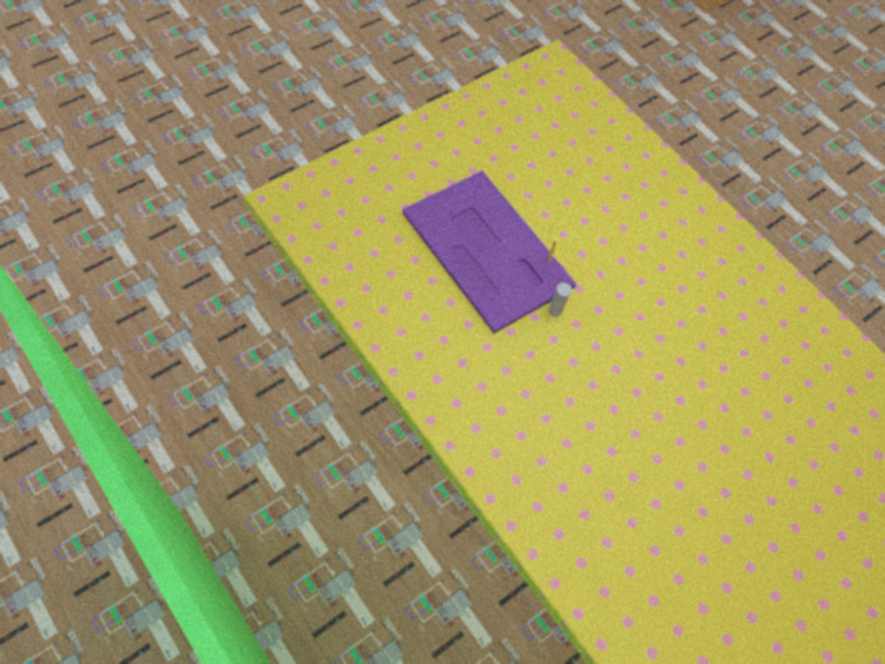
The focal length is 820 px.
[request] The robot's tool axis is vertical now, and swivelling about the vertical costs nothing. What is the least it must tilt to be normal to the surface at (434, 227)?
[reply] 0 degrees.
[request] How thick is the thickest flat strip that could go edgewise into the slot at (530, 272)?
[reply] 15 millimeters.
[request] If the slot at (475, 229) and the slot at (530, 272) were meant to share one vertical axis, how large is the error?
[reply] 92 millimeters.
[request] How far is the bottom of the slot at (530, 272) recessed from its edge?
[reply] 6 millimeters.
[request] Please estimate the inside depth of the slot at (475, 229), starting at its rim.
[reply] 4 millimeters.
